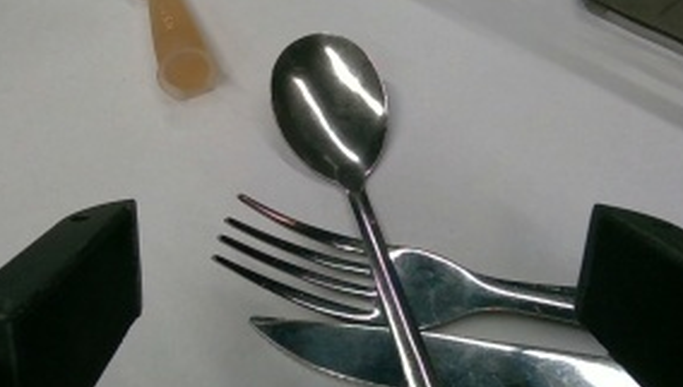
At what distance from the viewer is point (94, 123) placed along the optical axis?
0.178m

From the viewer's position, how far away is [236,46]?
197mm

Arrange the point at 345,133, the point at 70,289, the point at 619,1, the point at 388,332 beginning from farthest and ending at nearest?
the point at 619,1, the point at 345,133, the point at 388,332, the point at 70,289

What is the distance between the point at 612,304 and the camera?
0.088 m

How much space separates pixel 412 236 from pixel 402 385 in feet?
0.134

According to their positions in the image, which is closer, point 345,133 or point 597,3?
point 345,133

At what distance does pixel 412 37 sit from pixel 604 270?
0.127 m

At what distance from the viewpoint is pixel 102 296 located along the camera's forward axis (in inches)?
2.88

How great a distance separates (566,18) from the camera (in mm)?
195

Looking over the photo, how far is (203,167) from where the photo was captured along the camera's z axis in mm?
164

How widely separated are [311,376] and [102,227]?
7.0 cm

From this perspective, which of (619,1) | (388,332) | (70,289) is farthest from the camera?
(619,1)

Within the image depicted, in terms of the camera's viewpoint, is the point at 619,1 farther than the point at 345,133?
Yes

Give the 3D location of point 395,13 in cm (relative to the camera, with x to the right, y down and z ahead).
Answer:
(2.1, -7.0, 20.3)

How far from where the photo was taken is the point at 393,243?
0.146 meters

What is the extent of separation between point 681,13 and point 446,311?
12.8 centimetres

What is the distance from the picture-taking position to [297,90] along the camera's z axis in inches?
6.31

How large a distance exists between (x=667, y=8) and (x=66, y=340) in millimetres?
197

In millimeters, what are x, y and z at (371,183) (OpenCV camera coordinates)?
(9, -3, 158)

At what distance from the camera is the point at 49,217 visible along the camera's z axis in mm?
157

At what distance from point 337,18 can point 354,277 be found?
111 mm

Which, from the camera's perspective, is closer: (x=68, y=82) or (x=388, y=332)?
(x=388, y=332)

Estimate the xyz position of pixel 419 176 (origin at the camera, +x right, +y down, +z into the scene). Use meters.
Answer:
(0.023, -0.005, 0.158)
